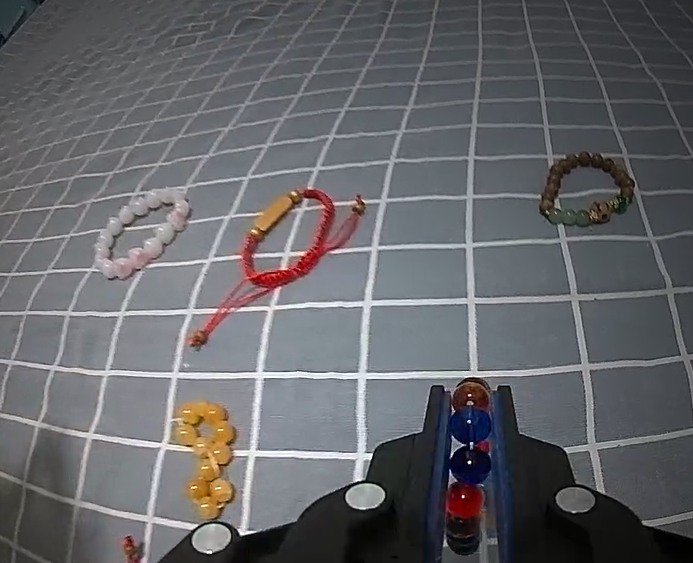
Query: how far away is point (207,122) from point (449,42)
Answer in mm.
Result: Measured point to point, point (449,42) and point (207,122) are 231 mm apart.
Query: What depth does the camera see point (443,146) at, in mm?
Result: Point (443,146) is at a depth of 305 mm.
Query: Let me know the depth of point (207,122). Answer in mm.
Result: In this image, the depth of point (207,122) is roughly 400 mm.
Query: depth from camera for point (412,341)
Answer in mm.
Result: The camera is separated from point (412,341) by 220 mm.
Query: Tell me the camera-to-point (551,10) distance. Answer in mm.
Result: Looking through the camera, point (551,10) is about 439 mm away.
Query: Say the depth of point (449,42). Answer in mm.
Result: The z-distance from the camera to point (449,42) is 417 mm.
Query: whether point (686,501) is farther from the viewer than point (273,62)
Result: no
